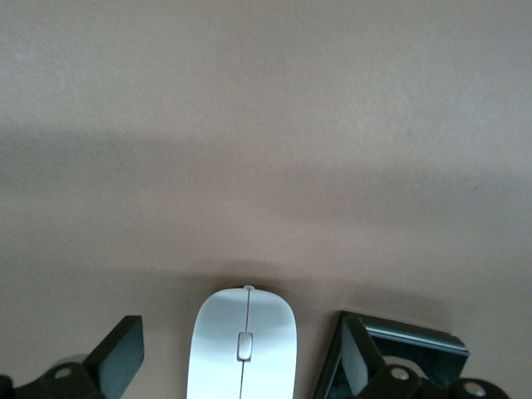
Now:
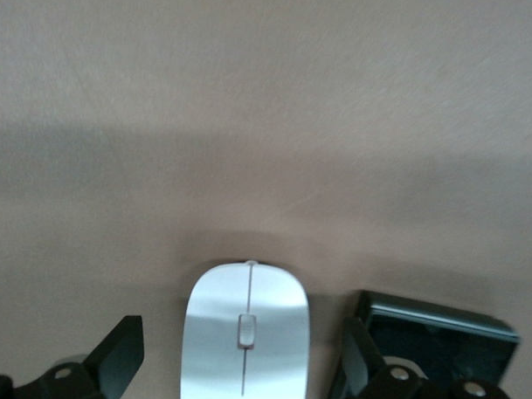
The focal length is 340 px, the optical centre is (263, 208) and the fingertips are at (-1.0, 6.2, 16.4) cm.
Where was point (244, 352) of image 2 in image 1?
[242, 364]
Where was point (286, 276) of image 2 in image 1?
[278, 300]
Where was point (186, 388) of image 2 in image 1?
[192, 395]
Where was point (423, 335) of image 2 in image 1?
[391, 350]
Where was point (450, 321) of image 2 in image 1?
[414, 338]
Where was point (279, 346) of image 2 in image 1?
[271, 360]
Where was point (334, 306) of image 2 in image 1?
[317, 324]
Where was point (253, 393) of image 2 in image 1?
out of view
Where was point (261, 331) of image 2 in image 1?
[257, 347]
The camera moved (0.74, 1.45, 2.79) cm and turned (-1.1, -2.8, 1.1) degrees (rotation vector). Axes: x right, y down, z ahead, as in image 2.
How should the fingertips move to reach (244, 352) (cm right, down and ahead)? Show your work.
Same point in image 1: (242, 364)
Lens distortion: small
With the camera's turn undone = (242, 364) rotated by (1.1, 2.8, -1.1) degrees = (262, 356)
Shift in x = 262 - 244 = 18 px
Pixels from centre = 262 - 263 = -1 px
Depth = (focal length * move right - pixels from centre * move ahead) / shift = (340 * 0.74 - (-1) * 2.79) / 18 = (251.6 - (-2.79)) / 18 = 254.39 / 18 = 14.1 cm
Right of the camera = (x - centre x) * depth / focal length = (244 - 263) * 14.1 / 340 = -0.8 cm
Down from the camera = (y - centre y) * depth / focal length = (352 - 208) * 14.1 / 340 = 6.0 cm
From the fingertips = (right, down, depth) - fingertips = (-0.8, 6.0, 14.1) - (-1.0, 6.2, 16.4) = (0.2, -0.2, -2.3) cm
Is that point where the fingertips would close? yes
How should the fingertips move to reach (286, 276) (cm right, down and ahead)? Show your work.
Same point in image 1: (278, 300)
Lens distortion: small
With the camera's turn undone = (278, 300) rotated by (1.1, 2.8, -1.1) degrees = (296, 293)
Shift in y = 293 - 276 = 17 px
Pixels from centre = 293 - 208 = 85 px
Depth = (focal length * move down - pixels from centre * move ahead) / shift = (340 * 1.45 - 85 * 2.79) / 17 = (493 - 237.15) / 17 = 255.85 / 17 = 15.0 cm
Right of the camera = (x - centre x) * depth / focal length = (286 - 263) * 15.0 / 340 = 1.0 cm
Down from the camera = (y - centre y) * depth / focal length = (276 - 208) * 15.0 / 340 = 3.0 cm
From the fingertips = (right, down, depth) - fingertips = (1.0, 3.0, 15.0) - (-1.0, 6.2, 16.4) = (2.0, -3.2, -1.4) cm
Is that point where the fingertips would close? no
